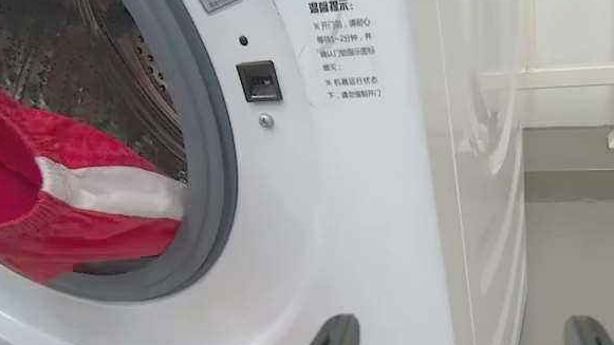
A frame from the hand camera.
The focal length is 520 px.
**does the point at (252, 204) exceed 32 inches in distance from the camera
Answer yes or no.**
No.

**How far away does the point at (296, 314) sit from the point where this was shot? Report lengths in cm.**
37.3 centimetres.

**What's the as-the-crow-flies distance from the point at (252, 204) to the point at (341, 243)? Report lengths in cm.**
7.3 centimetres.

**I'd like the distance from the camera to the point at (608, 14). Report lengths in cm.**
104.7 centimetres.

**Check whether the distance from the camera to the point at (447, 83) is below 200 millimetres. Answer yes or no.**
No.

